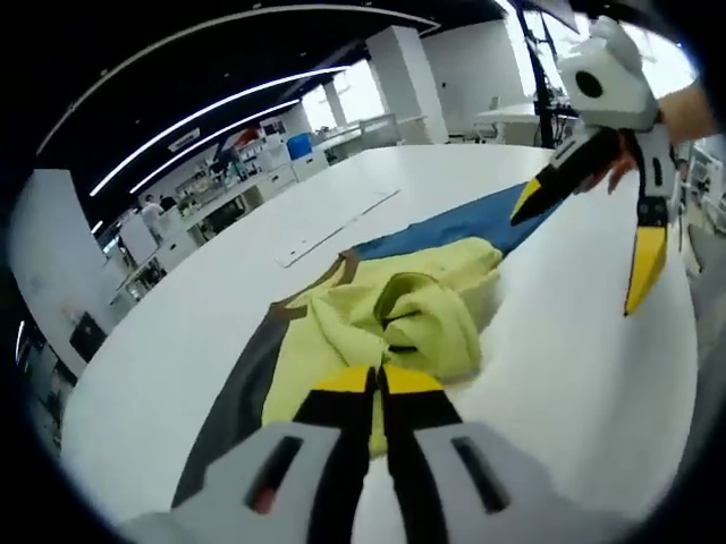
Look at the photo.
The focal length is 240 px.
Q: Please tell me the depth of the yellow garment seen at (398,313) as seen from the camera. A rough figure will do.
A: roughly 0.19 m
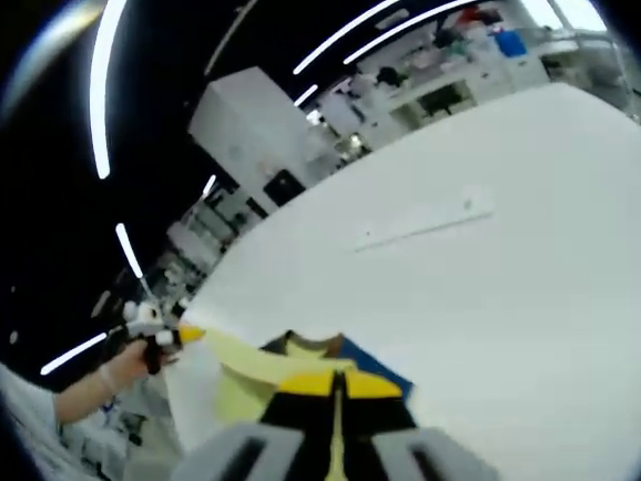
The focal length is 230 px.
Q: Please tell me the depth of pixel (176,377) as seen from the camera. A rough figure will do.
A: roughly 0.67 m
